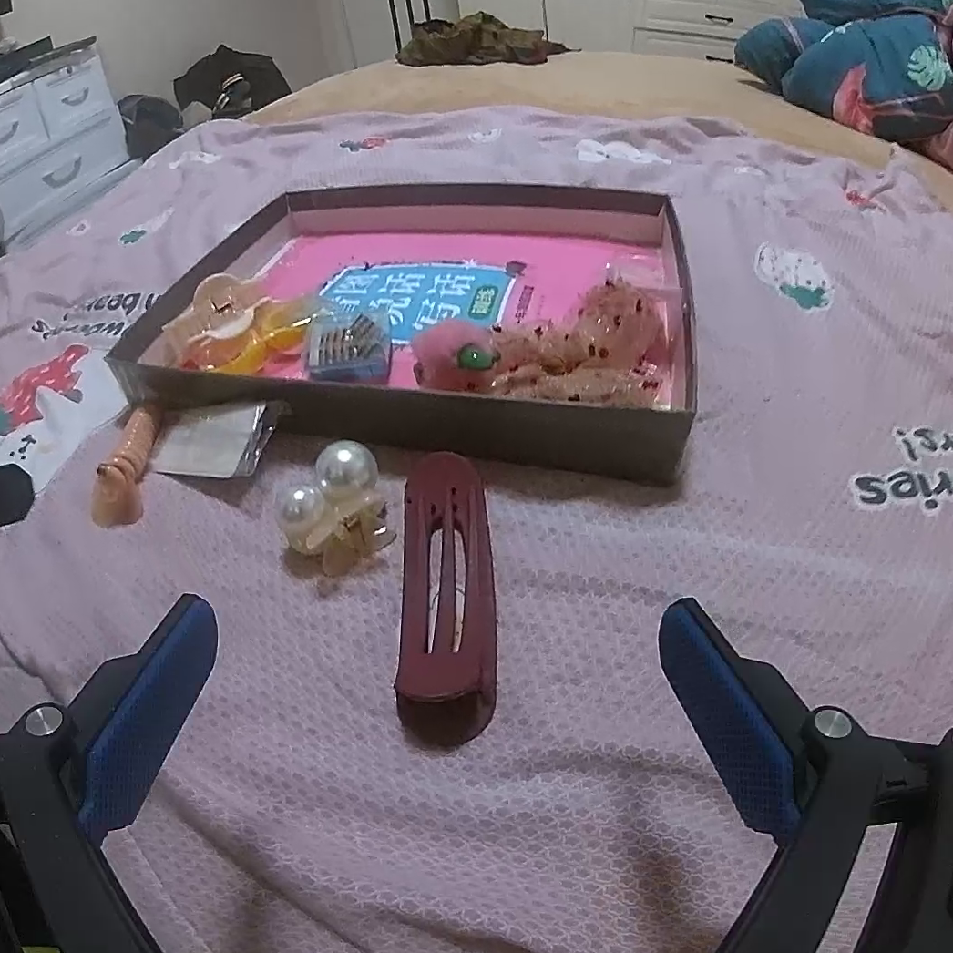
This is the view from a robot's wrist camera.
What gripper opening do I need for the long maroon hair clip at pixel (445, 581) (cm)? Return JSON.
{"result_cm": 3.4}

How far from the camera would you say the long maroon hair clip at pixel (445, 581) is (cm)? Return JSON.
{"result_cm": 19.5}

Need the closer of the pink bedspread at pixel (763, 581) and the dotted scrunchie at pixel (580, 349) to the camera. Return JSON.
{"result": "pink bedspread"}

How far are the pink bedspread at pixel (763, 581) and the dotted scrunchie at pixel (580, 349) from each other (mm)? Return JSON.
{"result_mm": 128}

